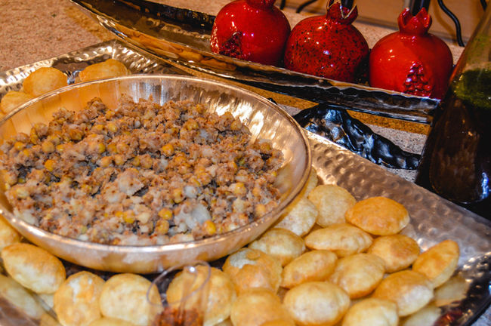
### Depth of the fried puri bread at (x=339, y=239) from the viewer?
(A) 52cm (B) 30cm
A

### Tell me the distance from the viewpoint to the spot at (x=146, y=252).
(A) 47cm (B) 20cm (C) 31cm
A

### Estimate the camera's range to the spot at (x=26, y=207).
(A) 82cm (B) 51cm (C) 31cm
B

